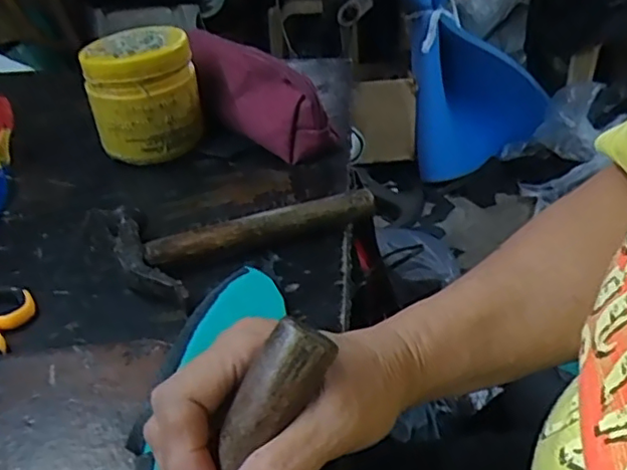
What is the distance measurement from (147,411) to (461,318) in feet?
0.541

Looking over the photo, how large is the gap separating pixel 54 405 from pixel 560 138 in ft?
5.149

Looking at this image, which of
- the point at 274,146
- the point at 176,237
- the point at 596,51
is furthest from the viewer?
the point at 596,51

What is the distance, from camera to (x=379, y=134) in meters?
1.677

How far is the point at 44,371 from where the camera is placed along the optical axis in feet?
1.111

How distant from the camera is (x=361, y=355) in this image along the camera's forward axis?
265mm

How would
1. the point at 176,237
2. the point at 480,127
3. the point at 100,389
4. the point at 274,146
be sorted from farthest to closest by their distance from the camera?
the point at 480,127 > the point at 274,146 > the point at 176,237 > the point at 100,389

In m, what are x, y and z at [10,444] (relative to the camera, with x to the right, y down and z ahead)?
(-0.152, 0.105, 0.300)

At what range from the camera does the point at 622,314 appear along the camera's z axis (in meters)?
0.210

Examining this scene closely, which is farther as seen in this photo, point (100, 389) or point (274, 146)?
point (274, 146)

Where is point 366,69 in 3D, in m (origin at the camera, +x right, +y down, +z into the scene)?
(0.163, -0.514, 1.916)

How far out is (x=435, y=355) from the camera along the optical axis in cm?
29.0

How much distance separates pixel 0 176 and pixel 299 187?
0.902 ft

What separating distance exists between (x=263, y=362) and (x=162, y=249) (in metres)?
0.209

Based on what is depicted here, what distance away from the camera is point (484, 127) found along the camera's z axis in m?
1.753

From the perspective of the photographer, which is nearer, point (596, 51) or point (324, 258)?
point (324, 258)

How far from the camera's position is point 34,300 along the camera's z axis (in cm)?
40.3

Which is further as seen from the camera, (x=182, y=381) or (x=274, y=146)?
(x=274, y=146)

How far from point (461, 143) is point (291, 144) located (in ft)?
4.307

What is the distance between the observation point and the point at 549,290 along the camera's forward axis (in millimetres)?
315

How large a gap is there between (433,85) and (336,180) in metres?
1.270

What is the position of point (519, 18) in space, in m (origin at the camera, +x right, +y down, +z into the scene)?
(0.601, -0.632, 1.822)

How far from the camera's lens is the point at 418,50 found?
1.637m
